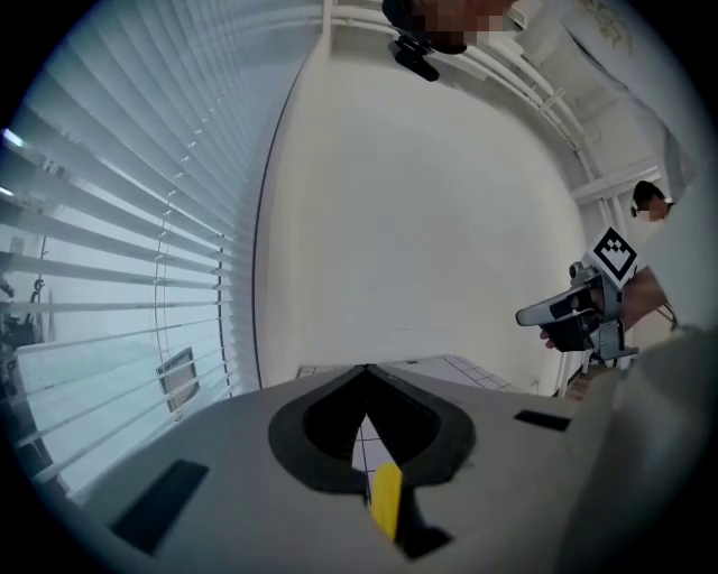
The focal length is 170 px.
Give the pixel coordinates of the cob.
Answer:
(386,500)

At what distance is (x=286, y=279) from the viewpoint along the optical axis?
1.473ft

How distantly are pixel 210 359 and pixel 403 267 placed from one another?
1.930 ft

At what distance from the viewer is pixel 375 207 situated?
1.944 feet

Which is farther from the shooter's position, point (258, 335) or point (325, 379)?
point (258, 335)

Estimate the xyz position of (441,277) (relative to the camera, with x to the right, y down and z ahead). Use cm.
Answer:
(31.4, -3.0, 62.3)

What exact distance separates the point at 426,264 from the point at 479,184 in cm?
54.7

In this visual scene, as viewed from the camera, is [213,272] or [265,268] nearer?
[213,272]

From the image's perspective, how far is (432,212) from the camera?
62.4 centimetres

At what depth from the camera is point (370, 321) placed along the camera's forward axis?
0.584 metres

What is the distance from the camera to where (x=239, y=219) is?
239 millimetres

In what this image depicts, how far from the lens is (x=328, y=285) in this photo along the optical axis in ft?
1.858

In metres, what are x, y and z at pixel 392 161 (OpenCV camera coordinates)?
(0.129, -0.513, 0.607)

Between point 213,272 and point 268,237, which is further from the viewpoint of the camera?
point 268,237

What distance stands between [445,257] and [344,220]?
16.36 inches

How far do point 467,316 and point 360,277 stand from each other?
1.564 feet

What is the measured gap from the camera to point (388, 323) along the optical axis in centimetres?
59.2

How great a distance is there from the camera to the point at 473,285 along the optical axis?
2.111 ft
